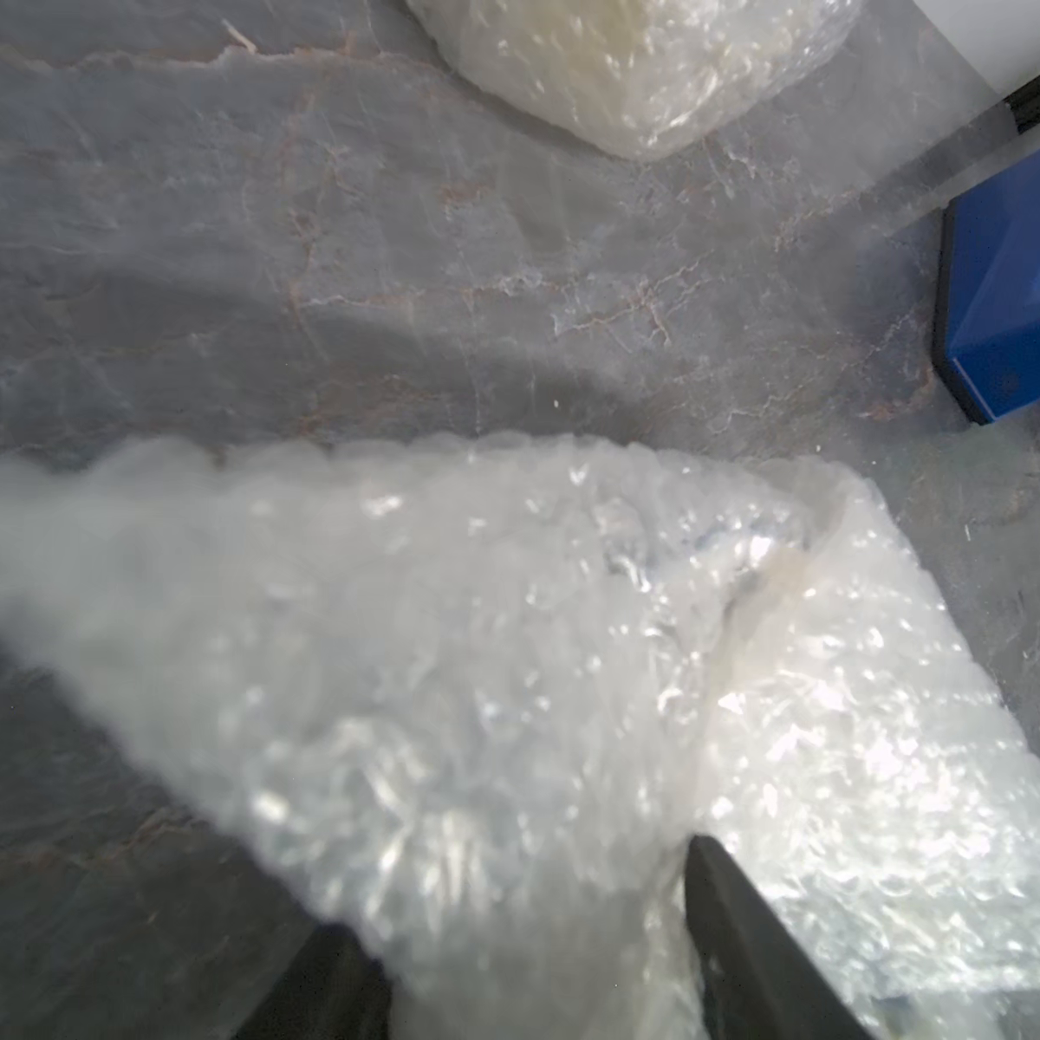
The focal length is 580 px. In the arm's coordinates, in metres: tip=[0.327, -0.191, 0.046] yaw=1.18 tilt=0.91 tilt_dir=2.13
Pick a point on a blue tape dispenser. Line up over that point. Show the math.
Blue tape dispenser: at (1017, 280)
Spot straight below the gripper: (441, 809)
Error right in the picture ≈ 0.310 m
Error up in the picture ≈ 0.217 m
Picture right, in the arm's axes = (cos(yaw), sin(yaw)) = (cos(1.18), sin(1.18)) = (0.381, 0.925)
Picture up, in the arm's axes = (-sin(yaw), cos(yaw)) = (-0.925, 0.381)
Move = error right × picture right + error up × picture up = 0.310 × (0.381, 0.925) + 0.217 × (-0.925, 0.381) = (-0.083, 0.369) m
Target = tip + move = (0.327, -0.191) + (-0.083, 0.369) = (0.244, 0.178) m
Distance to move = √((-0.083)² + 0.369²) = 0.378 m
Lined up already (within 0.02 m)? 0.378 ≥ 0.02, so no
